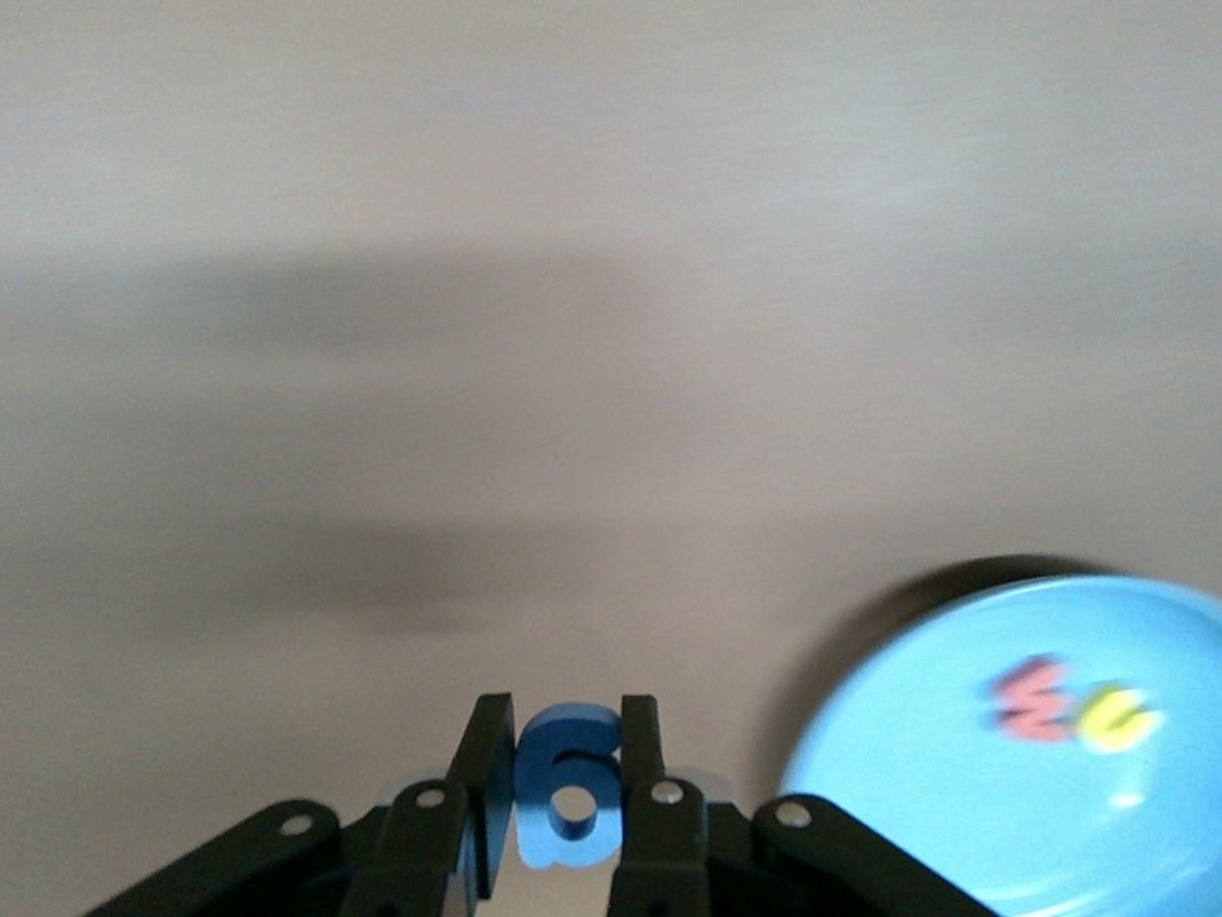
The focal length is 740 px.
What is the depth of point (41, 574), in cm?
27.5
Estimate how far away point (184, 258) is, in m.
0.242
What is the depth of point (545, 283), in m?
0.245
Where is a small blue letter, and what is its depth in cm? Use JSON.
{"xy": [568, 780], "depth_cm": 14.9}
